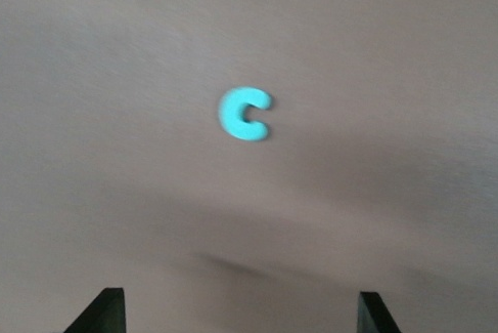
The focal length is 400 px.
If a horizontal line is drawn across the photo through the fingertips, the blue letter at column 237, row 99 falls above it.
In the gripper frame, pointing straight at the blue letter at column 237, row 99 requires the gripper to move up.
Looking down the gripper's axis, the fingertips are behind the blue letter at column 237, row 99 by 2.9 cm.
